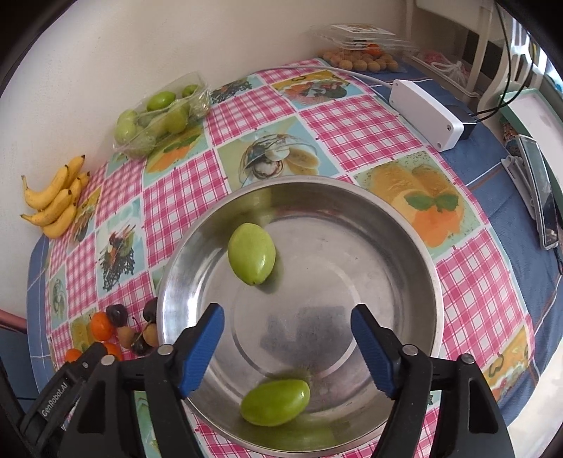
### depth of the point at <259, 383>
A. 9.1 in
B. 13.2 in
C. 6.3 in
C

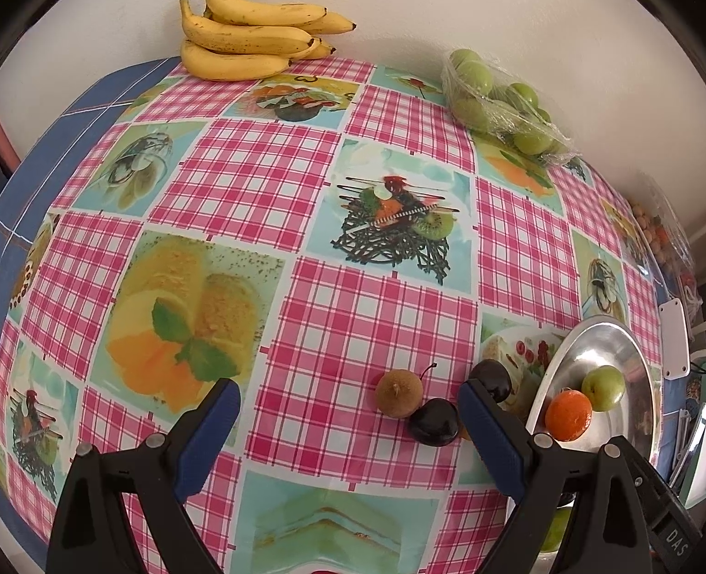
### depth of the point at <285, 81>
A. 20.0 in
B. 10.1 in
B

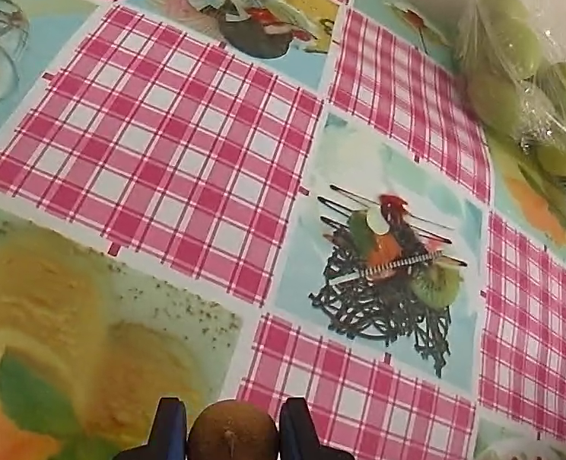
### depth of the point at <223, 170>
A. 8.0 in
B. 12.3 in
A

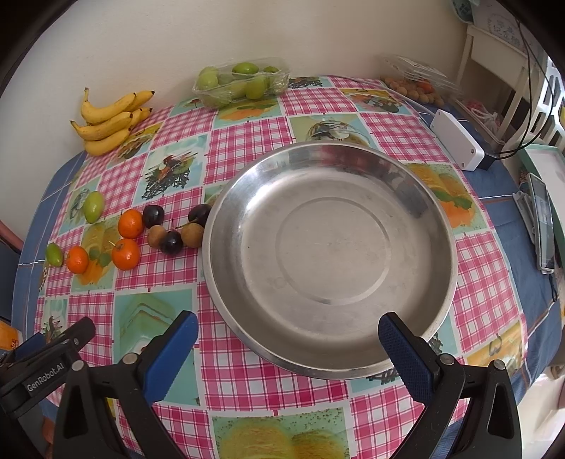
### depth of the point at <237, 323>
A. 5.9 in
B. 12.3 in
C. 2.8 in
A

